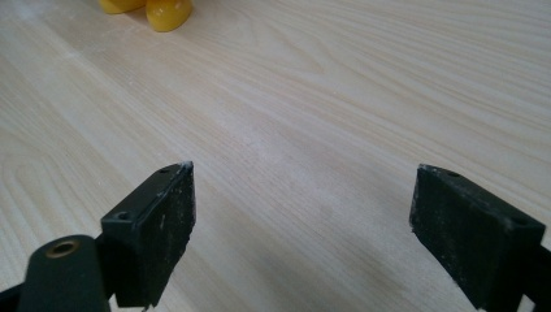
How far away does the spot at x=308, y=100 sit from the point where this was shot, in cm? 17.5 cm.
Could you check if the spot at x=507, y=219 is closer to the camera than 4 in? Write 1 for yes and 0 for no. 1
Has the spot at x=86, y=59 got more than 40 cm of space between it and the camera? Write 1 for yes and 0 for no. 0
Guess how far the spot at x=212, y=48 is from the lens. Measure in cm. 20.9 cm.
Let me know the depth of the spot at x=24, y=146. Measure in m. 0.170 m.
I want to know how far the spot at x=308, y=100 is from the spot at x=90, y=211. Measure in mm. 135 mm.
